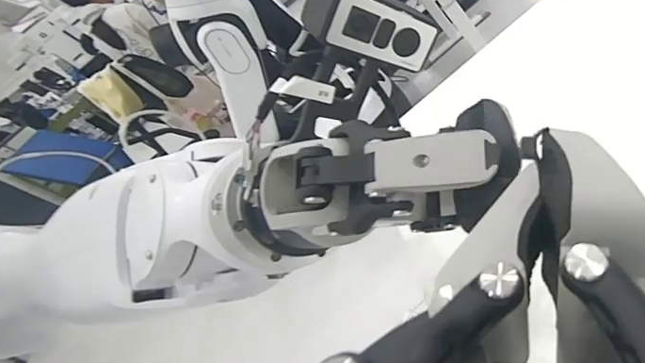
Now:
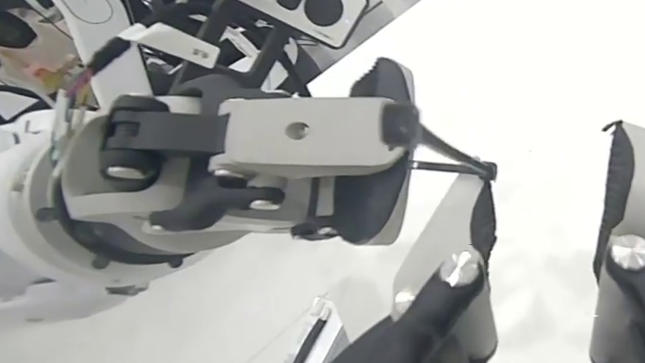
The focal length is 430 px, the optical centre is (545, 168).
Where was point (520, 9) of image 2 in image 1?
[591, 36]
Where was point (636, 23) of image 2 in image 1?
out of view
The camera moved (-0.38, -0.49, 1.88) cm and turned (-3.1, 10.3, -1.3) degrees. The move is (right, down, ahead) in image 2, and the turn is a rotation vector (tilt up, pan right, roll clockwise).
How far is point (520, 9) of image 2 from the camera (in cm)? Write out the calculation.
Match in image 1: (591, 36)
Lens distortion: small
Without the rotation = (591, 36) rotated by (3.1, -10.3, 1.3) degrees = (517, 11)
Shift in x = 517 - 520 = -3 px, too small to triangulate
Depth by eye: about 48.5 cm
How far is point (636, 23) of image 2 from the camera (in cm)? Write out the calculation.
Match in image 1: out of view, so can't triangulate
Depth by eye: about 40.2 cm
